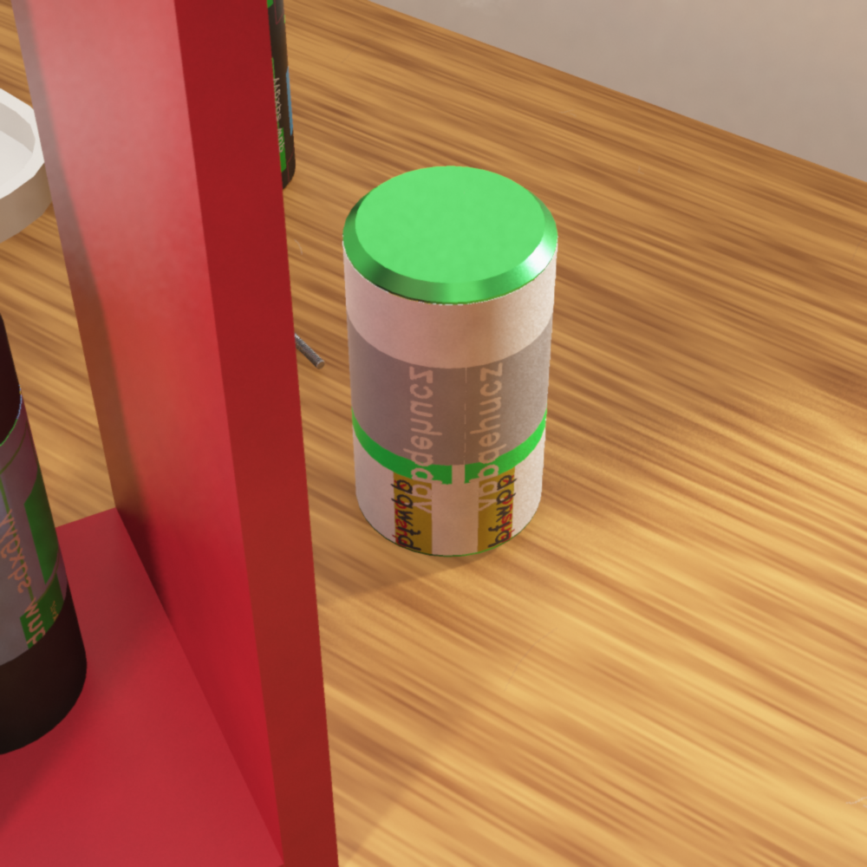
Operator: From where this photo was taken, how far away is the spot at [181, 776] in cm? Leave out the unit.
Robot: 48.5
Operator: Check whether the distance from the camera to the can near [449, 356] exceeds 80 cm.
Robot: no
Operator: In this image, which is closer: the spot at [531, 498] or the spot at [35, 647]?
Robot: spot at [35, 647]
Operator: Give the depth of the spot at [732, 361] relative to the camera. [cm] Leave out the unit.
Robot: 63.7
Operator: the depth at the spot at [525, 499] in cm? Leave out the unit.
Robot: 56.0
